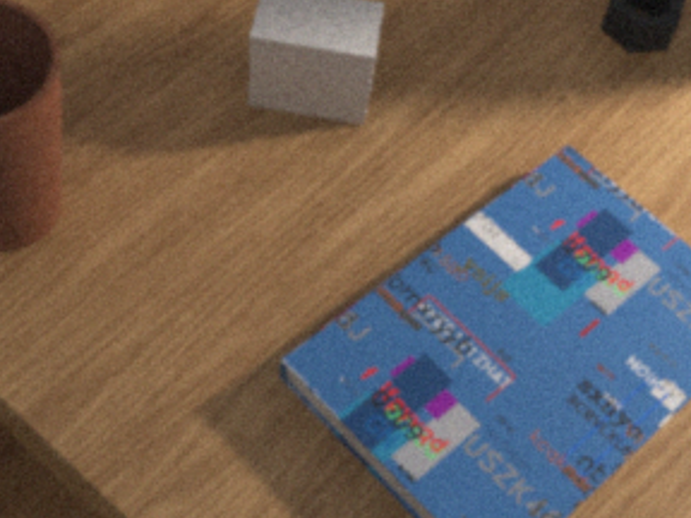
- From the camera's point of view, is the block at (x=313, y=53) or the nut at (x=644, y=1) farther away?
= nut
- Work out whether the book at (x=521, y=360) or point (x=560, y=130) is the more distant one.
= point (x=560, y=130)
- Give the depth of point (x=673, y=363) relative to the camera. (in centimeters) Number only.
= 52.2
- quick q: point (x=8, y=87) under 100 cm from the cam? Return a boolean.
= True
